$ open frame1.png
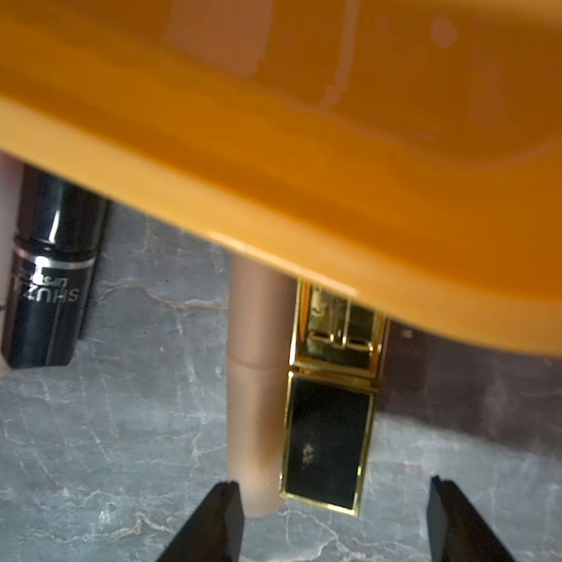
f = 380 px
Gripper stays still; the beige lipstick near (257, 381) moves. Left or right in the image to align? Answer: Right
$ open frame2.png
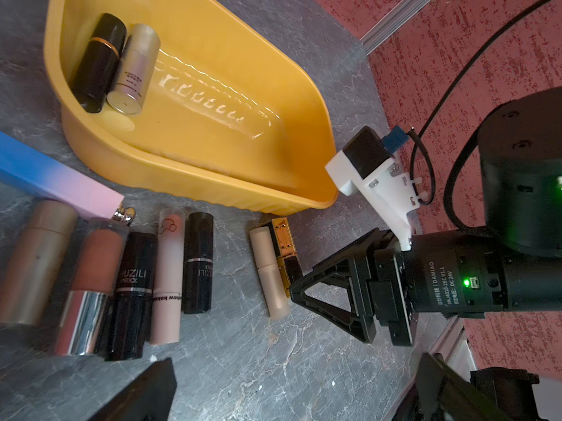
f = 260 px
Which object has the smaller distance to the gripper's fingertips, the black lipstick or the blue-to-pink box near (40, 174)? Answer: The blue-to-pink box
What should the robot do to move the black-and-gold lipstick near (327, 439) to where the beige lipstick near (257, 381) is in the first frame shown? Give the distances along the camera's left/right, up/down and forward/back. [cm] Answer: Left by 1.9 cm / up by 1.3 cm / forward by 0.3 cm
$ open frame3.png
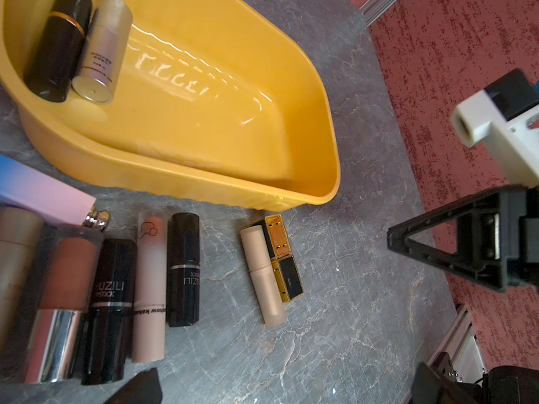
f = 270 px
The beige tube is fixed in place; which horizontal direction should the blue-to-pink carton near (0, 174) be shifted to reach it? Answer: Right
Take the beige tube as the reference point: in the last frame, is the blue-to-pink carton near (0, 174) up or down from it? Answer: Up
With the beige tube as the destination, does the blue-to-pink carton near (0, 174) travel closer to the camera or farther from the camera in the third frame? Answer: Farther
